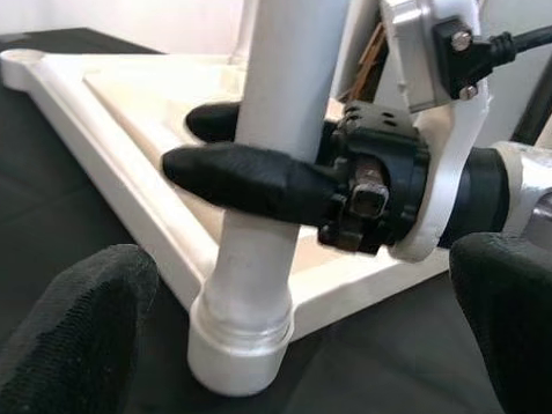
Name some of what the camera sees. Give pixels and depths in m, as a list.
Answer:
- held leg [296,102]: 0.186 m

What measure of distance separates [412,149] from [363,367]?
16.9 centimetres

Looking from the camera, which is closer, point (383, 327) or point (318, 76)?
point (318, 76)

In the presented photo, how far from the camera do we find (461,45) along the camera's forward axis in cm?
16.0

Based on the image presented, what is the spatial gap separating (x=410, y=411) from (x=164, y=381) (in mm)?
144

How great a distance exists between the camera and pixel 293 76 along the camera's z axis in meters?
0.182

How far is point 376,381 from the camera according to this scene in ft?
0.963

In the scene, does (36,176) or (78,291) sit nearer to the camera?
(78,291)

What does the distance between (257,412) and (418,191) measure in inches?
5.95

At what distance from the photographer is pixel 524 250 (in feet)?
0.280

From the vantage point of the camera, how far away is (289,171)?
18.3 centimetres

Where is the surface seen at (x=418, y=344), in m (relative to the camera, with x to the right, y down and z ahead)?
(0.100, 0.097, 0.332)

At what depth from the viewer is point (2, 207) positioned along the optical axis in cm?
35.7

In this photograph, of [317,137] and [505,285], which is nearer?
[505,285]

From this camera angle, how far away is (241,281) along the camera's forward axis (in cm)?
22.8

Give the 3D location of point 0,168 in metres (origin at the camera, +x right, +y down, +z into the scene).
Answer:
(-0.239, -0.034, 0.403)

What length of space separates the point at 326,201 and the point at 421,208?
0.038 m

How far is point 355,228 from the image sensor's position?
0.187m
